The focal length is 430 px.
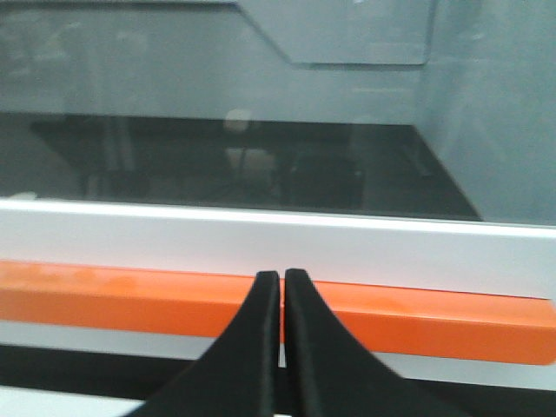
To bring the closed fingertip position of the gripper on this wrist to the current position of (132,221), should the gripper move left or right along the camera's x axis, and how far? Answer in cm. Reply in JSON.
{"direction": "left", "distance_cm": 7.6}

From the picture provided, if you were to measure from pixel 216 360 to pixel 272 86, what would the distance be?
0.82 meters

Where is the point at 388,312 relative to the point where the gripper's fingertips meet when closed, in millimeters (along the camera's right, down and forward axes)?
(53, 27, 88)

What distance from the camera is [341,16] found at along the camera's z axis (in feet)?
2.70

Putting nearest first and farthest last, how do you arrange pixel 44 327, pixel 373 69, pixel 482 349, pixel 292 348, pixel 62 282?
1. pixel 292 348
2. pixel 482 349
3. pixel 62 282
4. pixel 44 327
5. pixel 373 69

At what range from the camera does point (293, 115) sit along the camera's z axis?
3.057ft

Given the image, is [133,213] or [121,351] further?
[121,351]

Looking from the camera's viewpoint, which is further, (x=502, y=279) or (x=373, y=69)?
(x=373, y=69)

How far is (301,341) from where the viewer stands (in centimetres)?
8.3

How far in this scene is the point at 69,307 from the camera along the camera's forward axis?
22.5 centimetres

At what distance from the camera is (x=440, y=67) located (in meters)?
0.77

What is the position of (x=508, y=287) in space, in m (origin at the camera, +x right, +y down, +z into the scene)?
(0.115, 0.047, 0.217)

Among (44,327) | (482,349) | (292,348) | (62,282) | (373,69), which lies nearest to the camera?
(292,348)

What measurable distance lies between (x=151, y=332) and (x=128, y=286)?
0.03 m

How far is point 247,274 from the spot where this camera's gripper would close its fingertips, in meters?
0.11

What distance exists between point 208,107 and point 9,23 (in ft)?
1.56

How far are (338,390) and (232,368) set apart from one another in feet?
0.06

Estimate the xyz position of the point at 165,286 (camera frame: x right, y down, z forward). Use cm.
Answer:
(-5.9, 4.8, 22.5)

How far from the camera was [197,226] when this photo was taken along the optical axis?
220 mm

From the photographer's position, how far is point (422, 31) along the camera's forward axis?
85.2 centimetres

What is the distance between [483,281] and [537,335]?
32 millimetres

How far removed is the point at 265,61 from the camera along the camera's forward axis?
0.83 meters

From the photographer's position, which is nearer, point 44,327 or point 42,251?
point 42,251

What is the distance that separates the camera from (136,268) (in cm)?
23.7

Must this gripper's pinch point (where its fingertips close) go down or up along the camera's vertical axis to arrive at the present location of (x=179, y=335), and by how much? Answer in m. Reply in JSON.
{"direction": "down", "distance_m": 0.043}

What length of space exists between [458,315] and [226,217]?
0.401 feet

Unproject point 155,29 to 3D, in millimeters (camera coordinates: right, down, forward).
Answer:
(-258, -348, 906)
